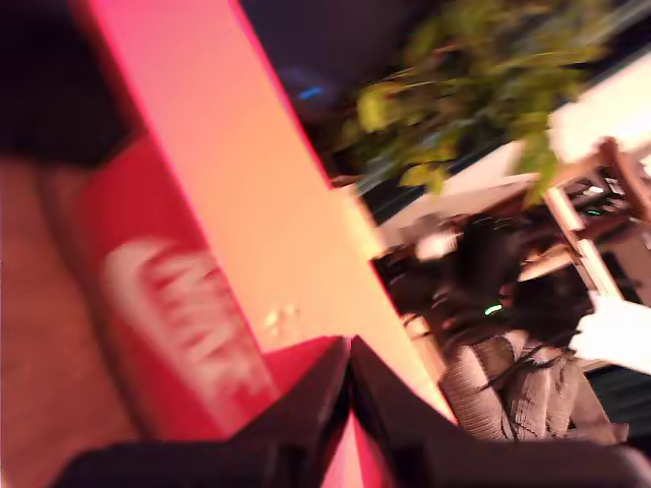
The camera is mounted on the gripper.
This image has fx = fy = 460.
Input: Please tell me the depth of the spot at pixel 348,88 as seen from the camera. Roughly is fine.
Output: 23 inches.
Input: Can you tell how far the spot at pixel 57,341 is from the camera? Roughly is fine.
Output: 13 inches.
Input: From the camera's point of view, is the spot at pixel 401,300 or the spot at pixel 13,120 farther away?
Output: The spot at pixel 401,300.
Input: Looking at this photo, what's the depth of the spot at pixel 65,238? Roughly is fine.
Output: 14 inches.
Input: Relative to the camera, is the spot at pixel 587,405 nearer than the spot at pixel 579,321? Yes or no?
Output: No.
